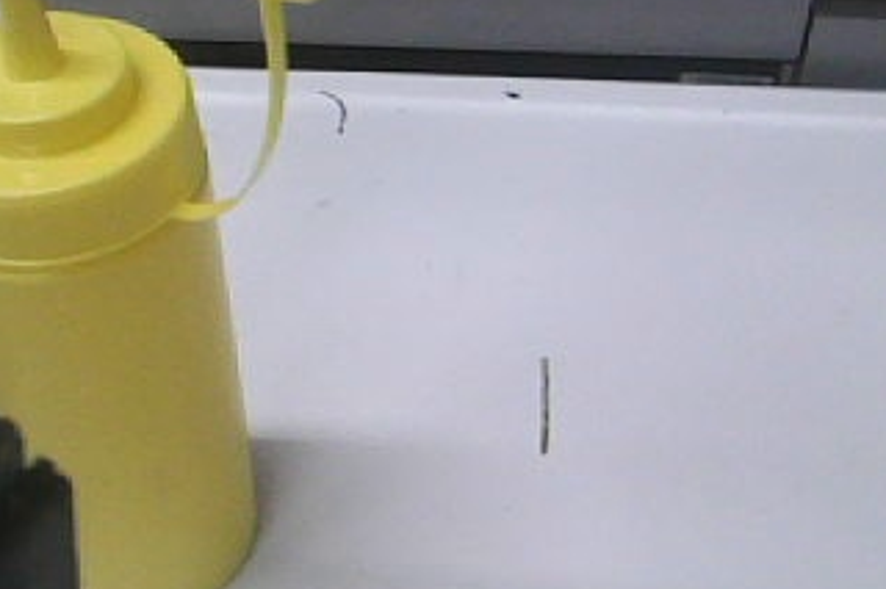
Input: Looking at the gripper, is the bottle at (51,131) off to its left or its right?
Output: Left.
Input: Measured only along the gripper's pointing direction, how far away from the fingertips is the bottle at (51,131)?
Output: 15.4 centimetres.
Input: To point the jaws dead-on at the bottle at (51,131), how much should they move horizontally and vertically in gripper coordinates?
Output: Left by 8.7 centimetres, down by 2.3 centimetres.
